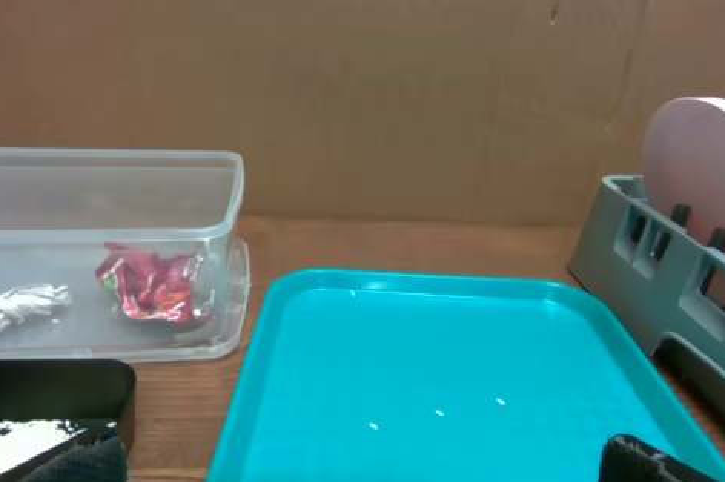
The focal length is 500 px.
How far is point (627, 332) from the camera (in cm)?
44.0
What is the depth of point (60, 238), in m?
0.309
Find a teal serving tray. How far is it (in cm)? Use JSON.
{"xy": [440, 390], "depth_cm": 35.4}
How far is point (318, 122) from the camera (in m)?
0.560
